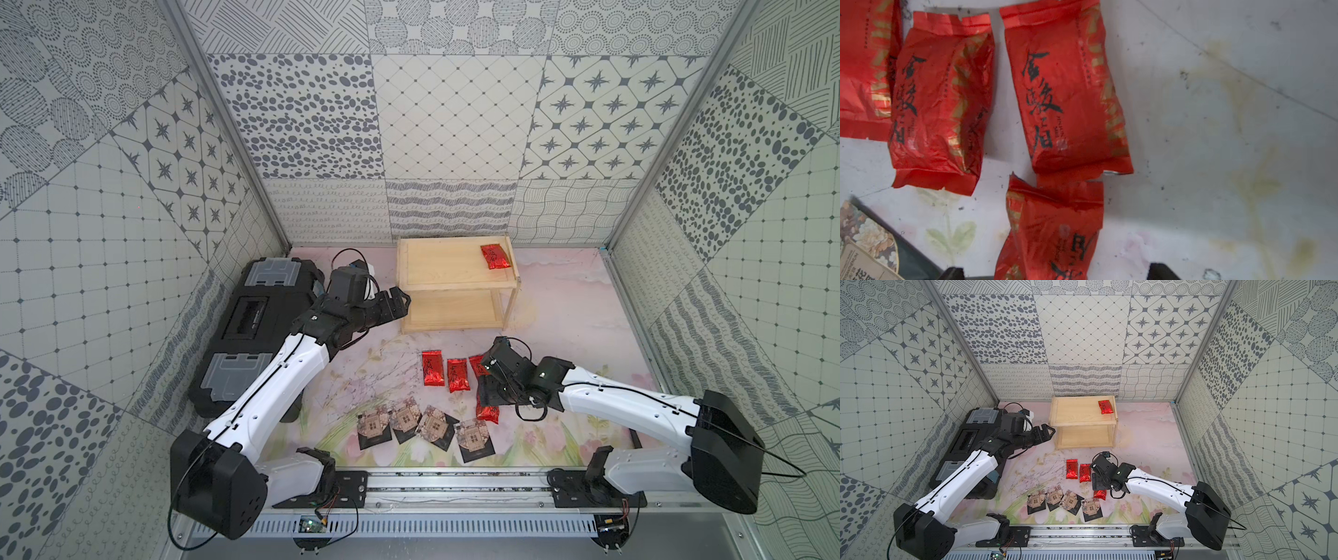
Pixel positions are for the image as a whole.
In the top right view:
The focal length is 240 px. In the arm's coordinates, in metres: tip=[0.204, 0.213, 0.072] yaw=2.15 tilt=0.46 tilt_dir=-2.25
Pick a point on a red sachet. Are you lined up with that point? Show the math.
Red sachet: at (1048, 247)
Going straight down, the gripper lands at: (1064, 241)
Gap right in the picture ~ -0.009 m
Gap up in the picture ~ -0.003 m
Picture right, in the arm's axes = (cos(yaw), sin(yaw)) = (cos(2.15), sin(2.15)) = (-0.547, 0.837)
Picture up, in the arm's axes = (-sin(yaw), cos(yaw)) = (-0.837, -0.547)
Move = gap right * picture right + gap up * picture up = -0.009 * (-0.547, 0.837) + (-0.003) * (-0.837, -0.547) = (0.007, -0.006) m
Target = tip + move = (0.204, 0.213) + (0.007, -0.006) = (0.211, 0.207) m
Length of the move = sqrt(0.007**2 + (-0.006)**2) = 0.009 m
Lined up (within 0.02 m)? 0.009 < 0.02, so yes
